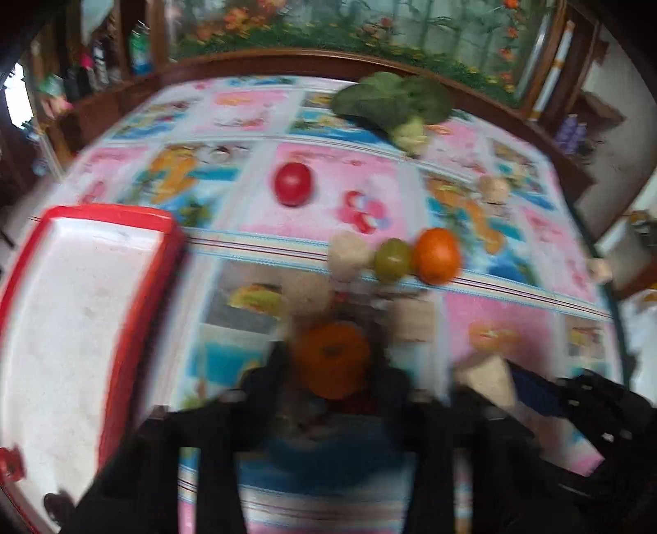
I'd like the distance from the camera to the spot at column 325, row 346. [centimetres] The spot at column 325, row 346 sits about 10.1 centimetres away.
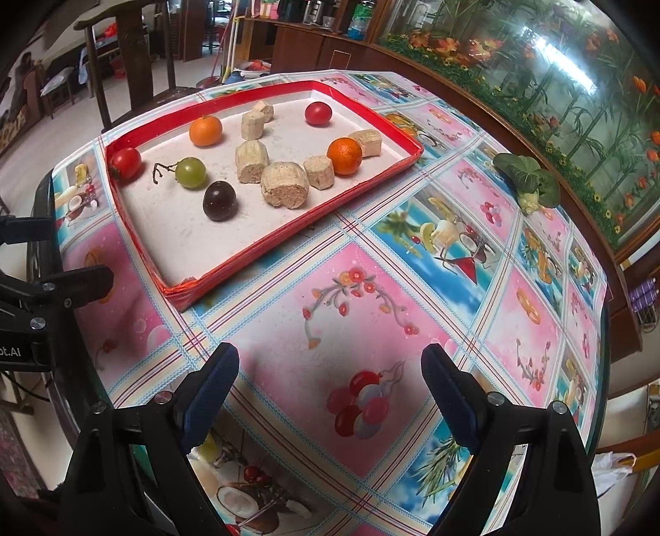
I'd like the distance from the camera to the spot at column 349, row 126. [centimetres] The spot at column 349, row 126 sits about 28.2 centimetres away.
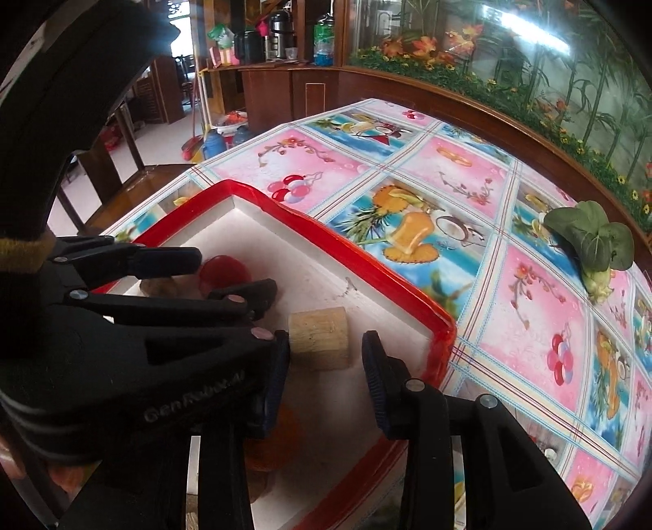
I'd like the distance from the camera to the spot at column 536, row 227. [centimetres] The spot at column 536, row 227 sits about 21.3 centimetres away.
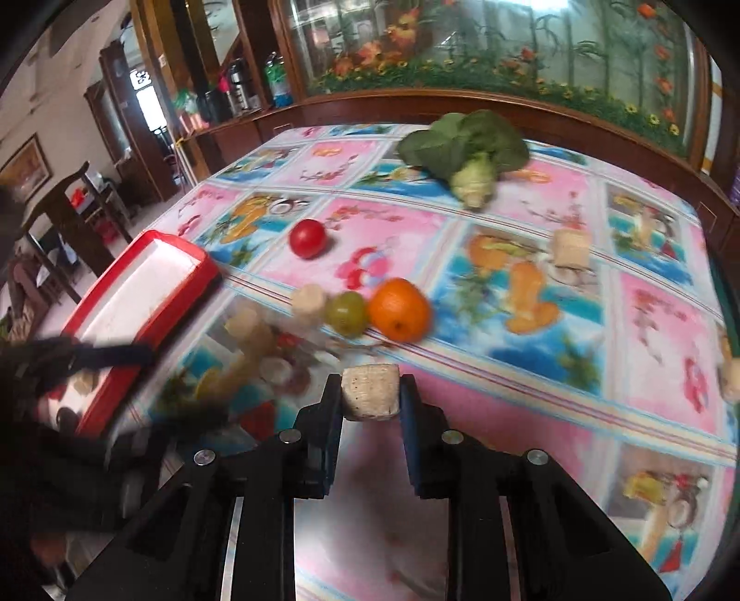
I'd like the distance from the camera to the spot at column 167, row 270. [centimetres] The spot at column 167, row 270 sits about 25.9 centimetres away.
